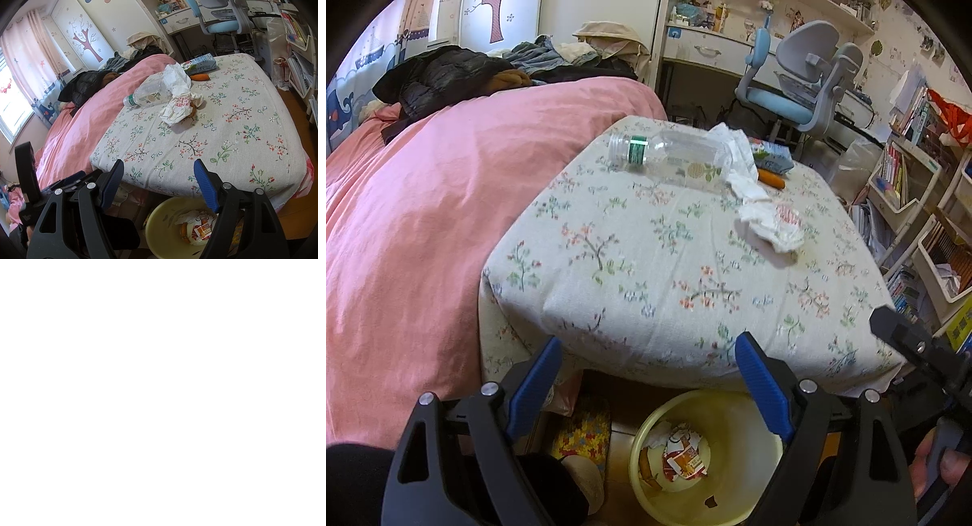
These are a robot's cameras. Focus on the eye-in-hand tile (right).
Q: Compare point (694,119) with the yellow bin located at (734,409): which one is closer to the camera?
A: The yellow bin located at (734,409).
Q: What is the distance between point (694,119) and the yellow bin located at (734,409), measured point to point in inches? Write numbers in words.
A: Sixty-one inches.
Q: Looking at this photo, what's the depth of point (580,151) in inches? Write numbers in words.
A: Thirteen inches.
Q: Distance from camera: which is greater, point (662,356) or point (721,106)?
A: Point (721,106).
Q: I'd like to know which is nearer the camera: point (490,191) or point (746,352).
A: Point (746,352).
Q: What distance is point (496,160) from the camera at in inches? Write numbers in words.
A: Nine inches.
